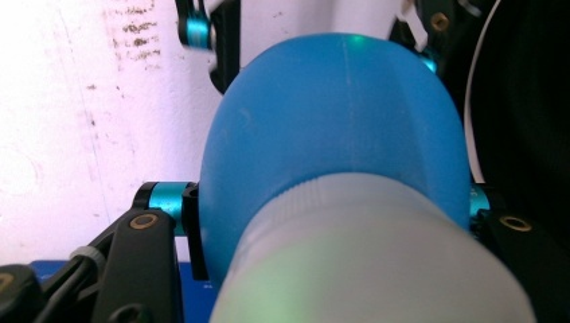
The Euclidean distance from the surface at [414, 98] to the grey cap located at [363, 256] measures 5.0cm.
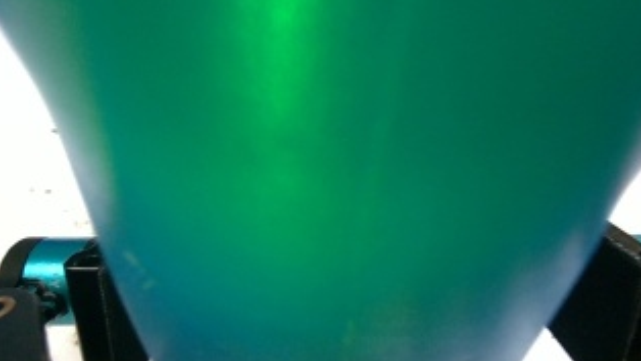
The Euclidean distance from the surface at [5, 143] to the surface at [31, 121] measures 1.8cm.
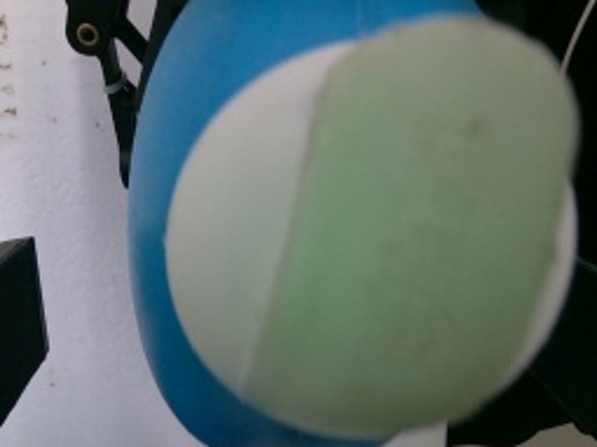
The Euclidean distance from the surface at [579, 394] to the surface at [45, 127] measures 24.8cm.
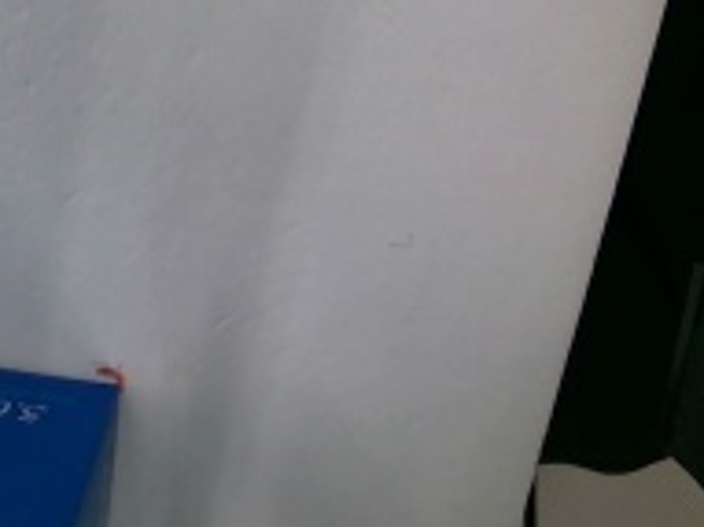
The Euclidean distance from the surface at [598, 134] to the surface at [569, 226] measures 2.9cm.
